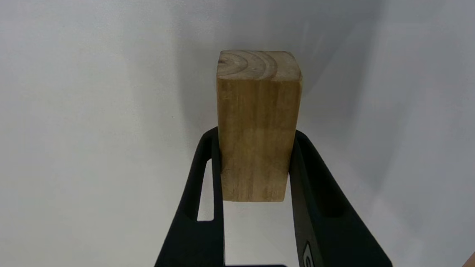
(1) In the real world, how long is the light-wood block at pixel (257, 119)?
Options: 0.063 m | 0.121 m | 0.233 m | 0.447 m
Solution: 0.063 m
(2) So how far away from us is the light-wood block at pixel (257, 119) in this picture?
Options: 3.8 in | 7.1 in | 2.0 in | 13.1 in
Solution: 3.8 in
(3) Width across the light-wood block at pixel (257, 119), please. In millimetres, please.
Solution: 28 mm
